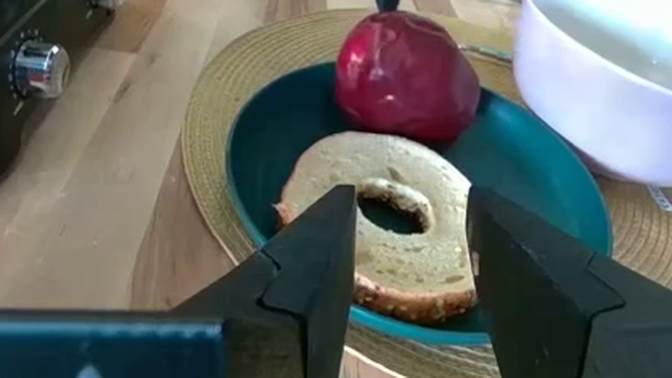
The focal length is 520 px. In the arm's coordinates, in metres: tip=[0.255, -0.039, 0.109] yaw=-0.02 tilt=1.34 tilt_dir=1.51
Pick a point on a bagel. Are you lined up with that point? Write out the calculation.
Bagel: pixel (412, 267)
Going straight down, the gripper lands: below the image
Offset right in the image ≈ 0.026 m
Offset up in the image ≈ 0.070 m
Image right, in the arm's axes = (cos(yaw), sin(yaw)) = (cos(-0.02), sin(-0.02)) = (1.000, -0.020)
Image up, in the arm's axes = (-sin(yaw), cos(yaw)) = (0.020, 1.000)
Move = offset right × image right + offset up × image up = 0.026 × (1.000, -0.020) + 0.070 × (0.020, 1.000) = (0.027, 0.069) m
New position = tip + move = (0.255, -0.039) + (0.027, 0.069) = (0.282, 0.030) m
Length of the move = √(0.027² + 0.069²) = 0.074 m
Lined up (within 0.02 m)? 0.074 ≥ 0.02, so no
